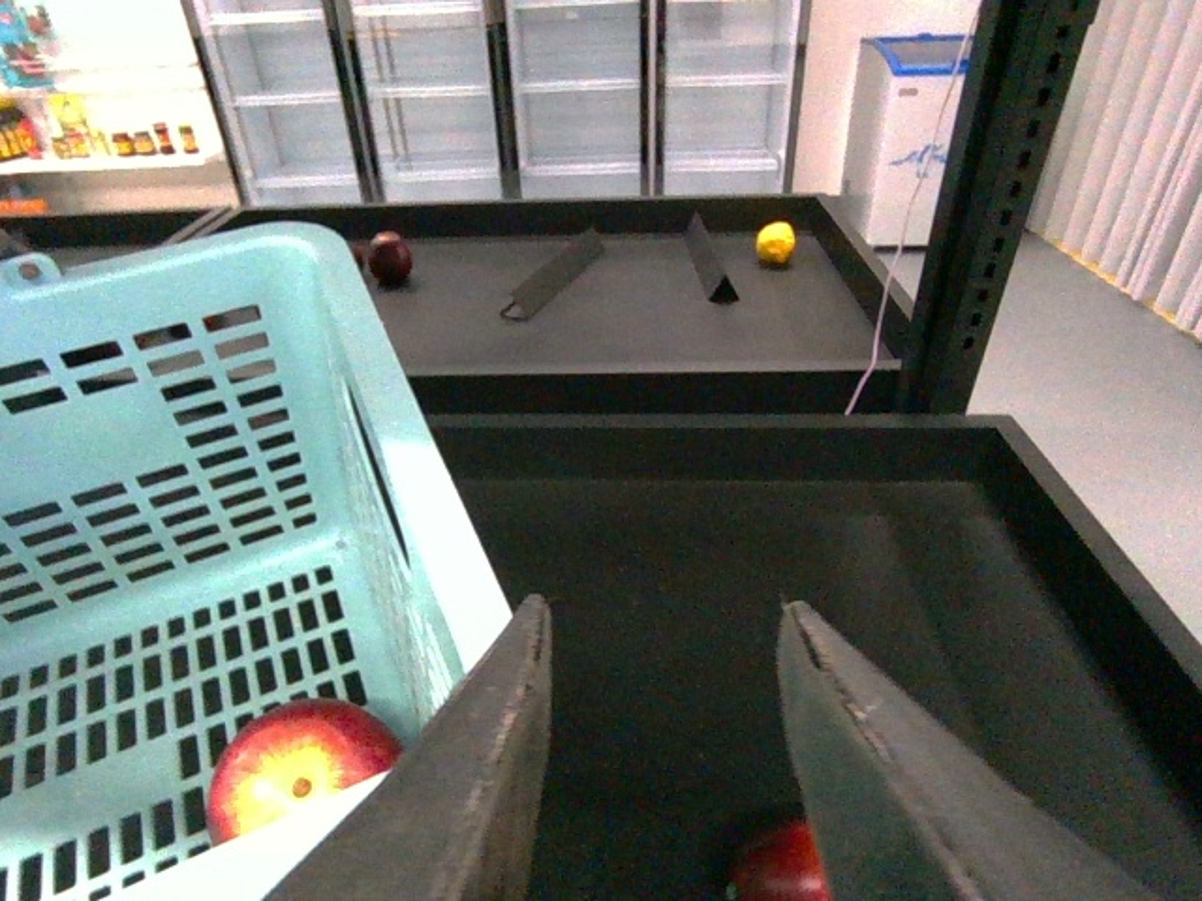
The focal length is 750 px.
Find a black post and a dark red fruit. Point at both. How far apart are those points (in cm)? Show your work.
Black post: pixel (994, 188), depth: about 66.1 cm
Dark red fruit: pixel (387, 258), depth: about 127.1 cm
Gap in the image plane: about 72.1 cm
Depth gap = 127.1 - 66.1 = 61.0 cm
Straight-line distance = sqrt(gap in the image plane^2 + depth gap^2) = sqrt(72.1^2 + 61.0^2) = 94.4 cm
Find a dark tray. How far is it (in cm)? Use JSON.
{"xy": [941, 564], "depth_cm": 69.3}
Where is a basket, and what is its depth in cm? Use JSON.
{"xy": [169, 432], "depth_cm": 36.4}
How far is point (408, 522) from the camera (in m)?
0.219
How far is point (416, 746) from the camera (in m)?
0.070
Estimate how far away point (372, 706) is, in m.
0.373
